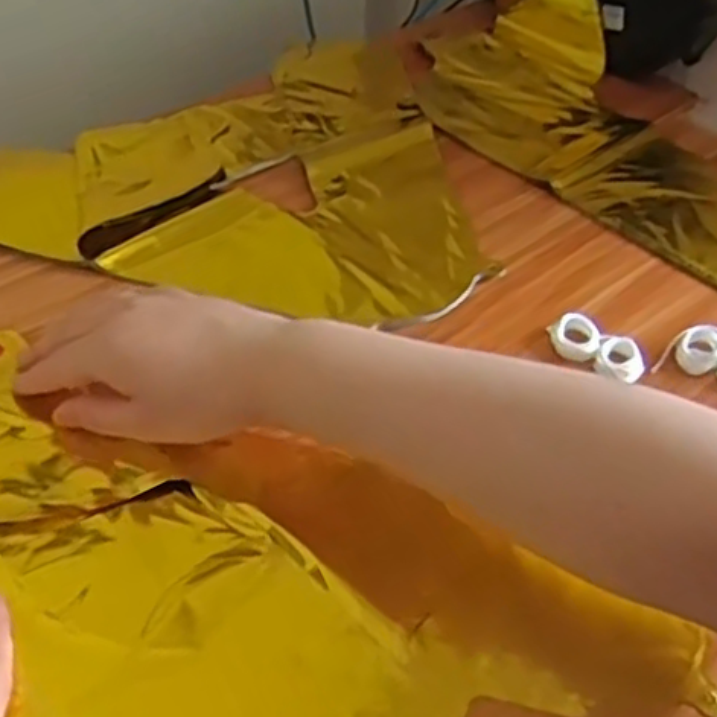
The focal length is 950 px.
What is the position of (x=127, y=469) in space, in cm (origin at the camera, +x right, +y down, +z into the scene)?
(-11.7, 5.6, 48.6)

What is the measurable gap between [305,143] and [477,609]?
392 mm

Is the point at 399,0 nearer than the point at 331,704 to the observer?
No

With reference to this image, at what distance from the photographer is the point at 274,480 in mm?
478

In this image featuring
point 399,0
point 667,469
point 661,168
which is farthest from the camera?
point 399,0

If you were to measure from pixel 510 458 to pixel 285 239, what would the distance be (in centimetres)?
26.6

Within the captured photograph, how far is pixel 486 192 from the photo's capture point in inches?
26.31

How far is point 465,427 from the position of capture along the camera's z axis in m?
0.41

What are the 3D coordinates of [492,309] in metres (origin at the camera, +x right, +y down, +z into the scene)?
(0.081, -0.029, 0.568)

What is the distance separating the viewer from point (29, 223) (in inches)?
24.07

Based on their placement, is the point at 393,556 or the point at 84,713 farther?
the point at 393,556

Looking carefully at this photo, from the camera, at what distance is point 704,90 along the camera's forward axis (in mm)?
752

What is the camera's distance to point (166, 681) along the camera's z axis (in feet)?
1.33

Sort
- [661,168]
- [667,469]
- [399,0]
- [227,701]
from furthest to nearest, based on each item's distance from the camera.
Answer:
[399,0]
[661,168]
[227,701]
[667,469]

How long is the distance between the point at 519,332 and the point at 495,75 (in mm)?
310

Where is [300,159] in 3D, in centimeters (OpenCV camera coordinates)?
(-4.2, -14.5, 69.2)

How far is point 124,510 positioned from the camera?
18.47 inches

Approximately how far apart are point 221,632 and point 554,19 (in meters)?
0.60

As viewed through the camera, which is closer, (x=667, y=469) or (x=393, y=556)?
(x=667, y=469)

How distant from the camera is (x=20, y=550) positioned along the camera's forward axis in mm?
450

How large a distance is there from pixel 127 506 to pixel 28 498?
4.9 centimetres

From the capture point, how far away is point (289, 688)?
1.345 ft

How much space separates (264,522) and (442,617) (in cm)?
9.6
